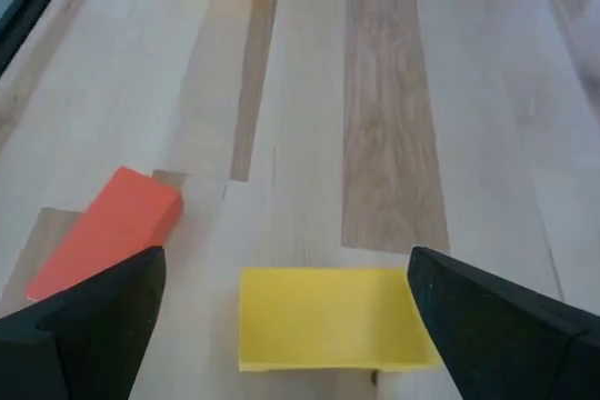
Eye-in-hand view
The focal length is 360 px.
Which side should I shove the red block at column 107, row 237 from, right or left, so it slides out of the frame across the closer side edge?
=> right
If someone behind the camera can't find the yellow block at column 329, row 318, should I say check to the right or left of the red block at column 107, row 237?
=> right
